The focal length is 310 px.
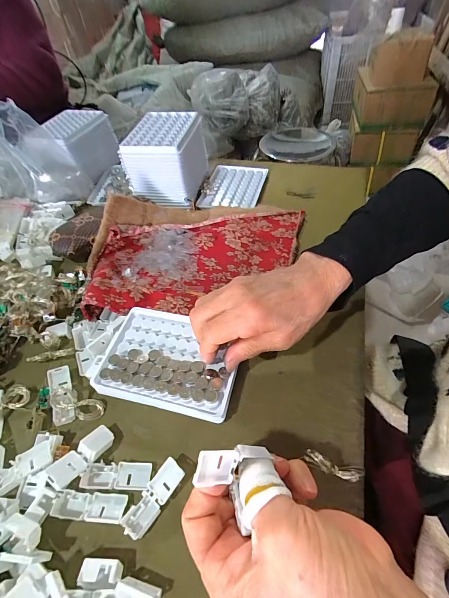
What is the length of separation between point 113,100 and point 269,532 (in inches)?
74.67

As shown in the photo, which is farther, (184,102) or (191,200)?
(184,102)

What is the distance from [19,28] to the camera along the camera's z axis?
74.7 centimetres

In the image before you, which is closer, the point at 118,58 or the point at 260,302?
the point at 260,302

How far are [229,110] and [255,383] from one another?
58.23 inches

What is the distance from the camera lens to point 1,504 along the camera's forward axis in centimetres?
24.4

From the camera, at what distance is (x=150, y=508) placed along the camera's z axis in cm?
23.5

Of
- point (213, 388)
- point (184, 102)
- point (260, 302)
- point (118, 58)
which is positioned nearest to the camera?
point (260, 302)

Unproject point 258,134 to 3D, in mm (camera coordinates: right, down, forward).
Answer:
(170, -824, 1533)

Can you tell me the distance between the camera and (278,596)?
13.9 cm

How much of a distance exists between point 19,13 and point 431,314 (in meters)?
1.555

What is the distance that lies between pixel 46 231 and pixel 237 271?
0.887 ft

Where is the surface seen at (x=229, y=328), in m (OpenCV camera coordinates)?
(0.004, 0.024, 0.245)

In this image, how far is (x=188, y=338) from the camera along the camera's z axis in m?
0.313

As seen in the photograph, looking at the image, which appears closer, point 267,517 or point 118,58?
point 267,517

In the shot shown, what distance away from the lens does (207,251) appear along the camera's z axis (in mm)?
411

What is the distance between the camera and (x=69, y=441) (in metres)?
0.279

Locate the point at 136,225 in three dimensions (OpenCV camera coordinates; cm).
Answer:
(-12.6, -10.5, 43.8)

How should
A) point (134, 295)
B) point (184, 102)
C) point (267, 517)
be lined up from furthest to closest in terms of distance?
point (184, 102), point (134, 295), point (267, 517)

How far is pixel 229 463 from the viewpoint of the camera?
0.622ft

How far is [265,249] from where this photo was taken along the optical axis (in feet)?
1.335

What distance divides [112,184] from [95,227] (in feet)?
0.564

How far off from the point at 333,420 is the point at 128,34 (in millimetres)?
2852
